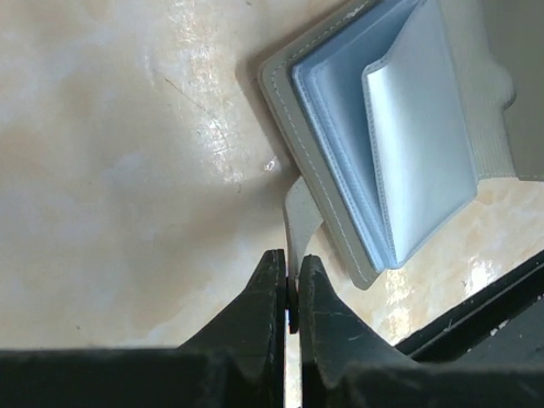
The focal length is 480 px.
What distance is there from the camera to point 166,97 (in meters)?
0.142

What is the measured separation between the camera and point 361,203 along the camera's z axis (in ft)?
0.559

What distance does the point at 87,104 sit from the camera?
13.2 cm

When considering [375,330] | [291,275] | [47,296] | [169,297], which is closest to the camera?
[291,275]

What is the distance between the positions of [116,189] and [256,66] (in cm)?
5.8

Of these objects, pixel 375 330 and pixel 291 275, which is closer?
pixel 291 275

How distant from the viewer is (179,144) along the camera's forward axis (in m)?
0.148

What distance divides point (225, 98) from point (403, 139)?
0.064m

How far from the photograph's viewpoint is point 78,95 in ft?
0.427

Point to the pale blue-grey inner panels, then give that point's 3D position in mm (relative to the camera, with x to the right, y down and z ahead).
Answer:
[391, 153], at (42, -18, 164)

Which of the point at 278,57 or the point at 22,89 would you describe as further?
the point at 278,57

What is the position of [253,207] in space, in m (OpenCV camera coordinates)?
(-0.006, 0.001, 0.168)

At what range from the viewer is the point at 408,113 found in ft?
0.538

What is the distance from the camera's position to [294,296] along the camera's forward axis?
108 millimetres

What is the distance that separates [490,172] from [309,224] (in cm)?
9.5

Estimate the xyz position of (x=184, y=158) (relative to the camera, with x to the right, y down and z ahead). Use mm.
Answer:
(-27, -14, 150)

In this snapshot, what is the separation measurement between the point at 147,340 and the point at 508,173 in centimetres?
16.8

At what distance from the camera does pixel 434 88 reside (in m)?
0.172
